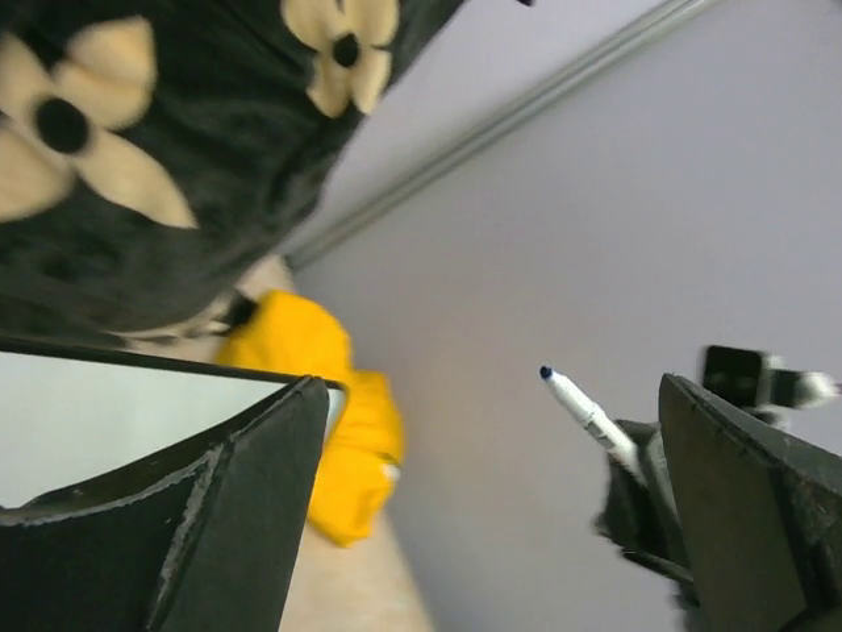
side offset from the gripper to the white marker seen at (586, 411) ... 4 cm to the right
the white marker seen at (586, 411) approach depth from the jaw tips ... 4 cm
